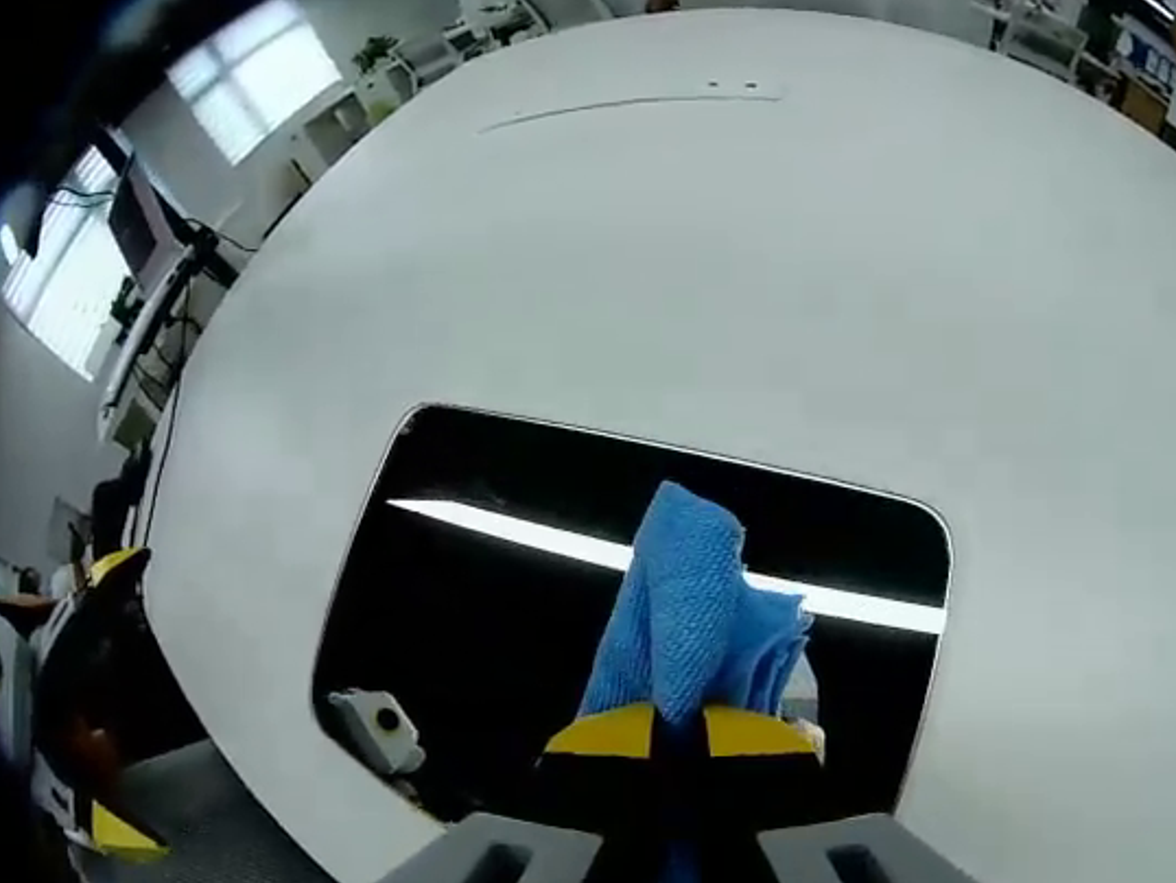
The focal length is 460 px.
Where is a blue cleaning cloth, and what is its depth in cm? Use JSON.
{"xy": [694, 637], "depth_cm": 9.9}
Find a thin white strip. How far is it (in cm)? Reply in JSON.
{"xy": [825, 602], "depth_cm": 12.9}
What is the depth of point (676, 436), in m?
0.164
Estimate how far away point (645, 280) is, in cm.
19.9
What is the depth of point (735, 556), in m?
0.107
